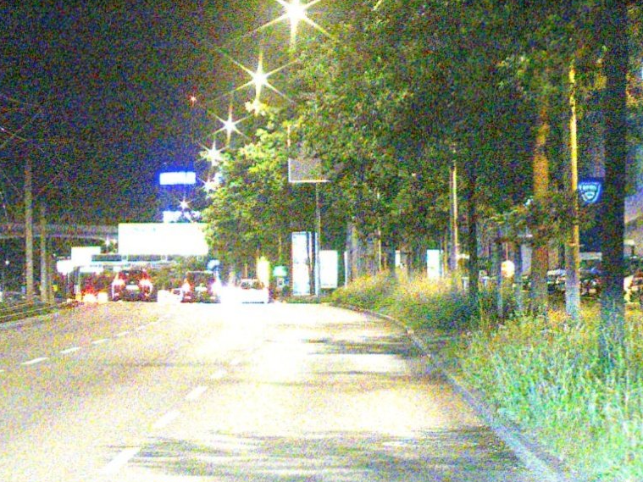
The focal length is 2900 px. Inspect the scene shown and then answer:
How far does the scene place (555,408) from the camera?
26794 mm

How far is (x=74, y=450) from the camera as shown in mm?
24698

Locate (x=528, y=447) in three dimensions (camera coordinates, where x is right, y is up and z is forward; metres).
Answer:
(1.79, -1.78, 25.13)

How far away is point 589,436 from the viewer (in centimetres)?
2251

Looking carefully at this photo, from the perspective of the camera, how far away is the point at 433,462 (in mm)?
23489

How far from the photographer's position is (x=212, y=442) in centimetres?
2582

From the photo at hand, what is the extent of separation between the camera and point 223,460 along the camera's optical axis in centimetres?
2345

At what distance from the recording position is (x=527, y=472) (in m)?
22.3

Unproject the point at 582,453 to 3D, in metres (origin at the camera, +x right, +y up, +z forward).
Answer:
(1.98, -1.60, 22.00)

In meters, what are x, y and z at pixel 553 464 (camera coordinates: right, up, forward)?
(1.79, -1.72, 22.42)

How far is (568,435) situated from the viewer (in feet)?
78.4

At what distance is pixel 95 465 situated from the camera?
22572 mm
